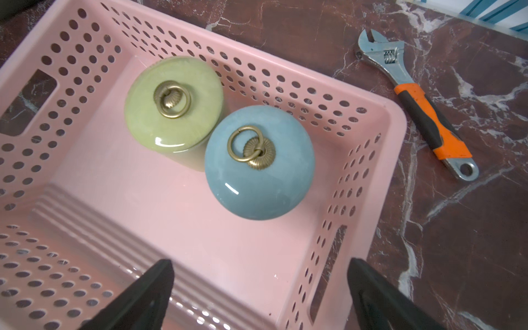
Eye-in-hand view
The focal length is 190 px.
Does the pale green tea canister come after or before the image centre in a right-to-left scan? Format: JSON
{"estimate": "after"}
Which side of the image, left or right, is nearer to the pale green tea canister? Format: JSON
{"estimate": "left"}
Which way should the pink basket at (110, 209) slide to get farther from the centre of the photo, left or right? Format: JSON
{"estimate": "left"}
